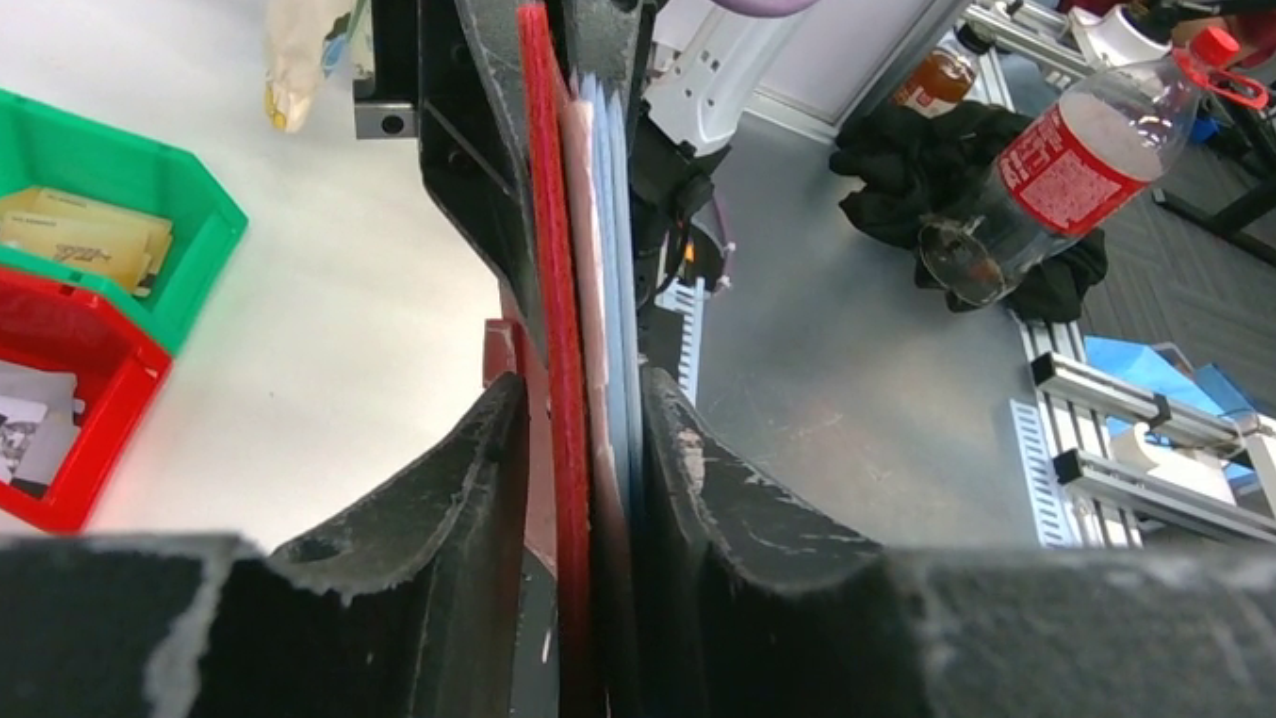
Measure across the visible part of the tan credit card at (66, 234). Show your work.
True size ~ 9.4 cm
Endpoints: (8, 213), (148, 264)
Apparent size = sqrt((148 - 8)**2 + (264 - 213)**2) = 149 px
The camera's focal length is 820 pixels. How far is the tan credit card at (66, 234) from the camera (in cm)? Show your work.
Depth = focal length * true size / apparent size = 820 * 9.4 / 149 = 51.7 cm
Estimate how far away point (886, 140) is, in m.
0.887
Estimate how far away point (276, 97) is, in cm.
49.4
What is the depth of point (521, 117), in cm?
16.8
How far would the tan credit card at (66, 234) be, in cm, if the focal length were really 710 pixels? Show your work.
Depth = focal length * true size / apparent size = 710 * 9.4 / 149 = 44.8 cm
